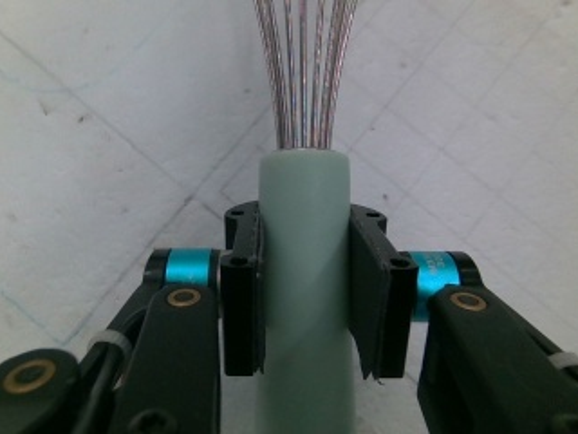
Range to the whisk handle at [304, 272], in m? 0.079 m
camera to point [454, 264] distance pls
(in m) 0.076 m
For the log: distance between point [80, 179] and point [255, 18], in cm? 8.3 cm
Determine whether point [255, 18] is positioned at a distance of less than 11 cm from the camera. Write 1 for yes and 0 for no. 0
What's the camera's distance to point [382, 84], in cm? 13.7 cm
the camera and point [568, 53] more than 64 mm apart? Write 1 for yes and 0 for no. 1
